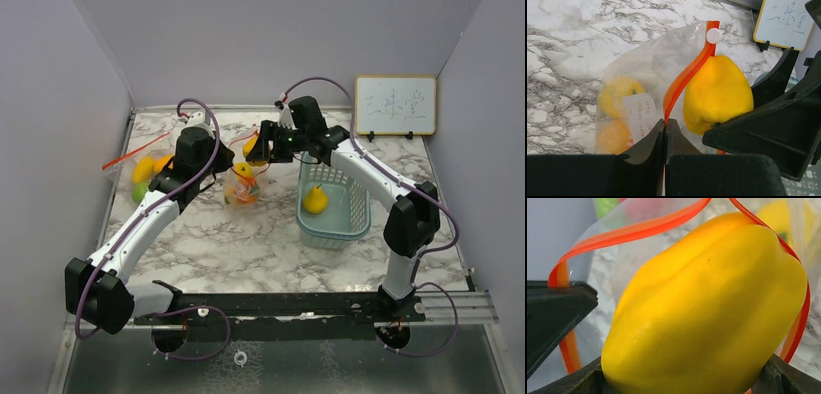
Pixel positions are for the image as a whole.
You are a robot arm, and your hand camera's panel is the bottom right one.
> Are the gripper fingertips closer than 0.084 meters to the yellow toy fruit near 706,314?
yes
